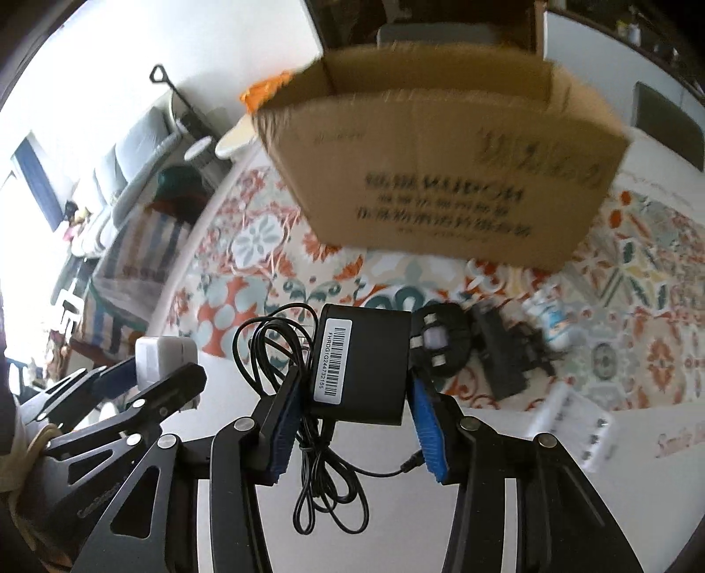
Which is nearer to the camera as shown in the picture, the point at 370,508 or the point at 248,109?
the point at 370,508

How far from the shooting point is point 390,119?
0.390 ft

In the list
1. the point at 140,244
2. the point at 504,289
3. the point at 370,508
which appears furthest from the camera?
the point at 140,244

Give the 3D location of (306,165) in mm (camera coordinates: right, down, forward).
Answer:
(-34, -93, 165)

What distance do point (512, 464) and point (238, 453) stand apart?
0.08 meters

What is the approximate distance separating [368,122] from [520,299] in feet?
0.59

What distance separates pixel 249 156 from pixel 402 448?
49.7 centimetres

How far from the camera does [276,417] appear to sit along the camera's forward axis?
0.269 feet

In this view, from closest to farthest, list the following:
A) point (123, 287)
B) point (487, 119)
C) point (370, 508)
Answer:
point (487, 119), point (370, 508), point (123, 287)

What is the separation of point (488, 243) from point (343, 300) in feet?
0.43

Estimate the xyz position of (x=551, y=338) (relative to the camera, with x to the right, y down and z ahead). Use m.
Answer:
(0.139, 0.025, 0.157)

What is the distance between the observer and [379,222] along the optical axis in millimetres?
207

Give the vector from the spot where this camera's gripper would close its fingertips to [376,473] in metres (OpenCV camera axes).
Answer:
(0.013, 0.087, 0.041)

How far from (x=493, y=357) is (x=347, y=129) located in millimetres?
167

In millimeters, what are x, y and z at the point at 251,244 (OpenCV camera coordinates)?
(-125, -70, 300)

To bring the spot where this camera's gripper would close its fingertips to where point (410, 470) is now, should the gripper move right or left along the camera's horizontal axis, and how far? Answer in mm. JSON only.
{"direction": "right", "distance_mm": 37}

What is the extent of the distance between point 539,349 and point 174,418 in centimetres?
35.0

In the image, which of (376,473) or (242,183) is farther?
(242,183)

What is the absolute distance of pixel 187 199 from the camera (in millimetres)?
390

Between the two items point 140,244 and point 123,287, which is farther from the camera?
point 140,244

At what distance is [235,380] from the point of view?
0.23 meters

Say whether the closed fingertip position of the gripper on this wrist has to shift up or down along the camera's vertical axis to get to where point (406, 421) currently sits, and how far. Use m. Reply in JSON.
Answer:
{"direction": "down", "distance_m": 0.049}

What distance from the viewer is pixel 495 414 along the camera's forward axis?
0.552ft

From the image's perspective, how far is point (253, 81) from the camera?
3.745 ft

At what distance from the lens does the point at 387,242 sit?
0.760ft

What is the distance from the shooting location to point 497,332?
16.8cm

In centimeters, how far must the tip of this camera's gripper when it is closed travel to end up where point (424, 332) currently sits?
7.1
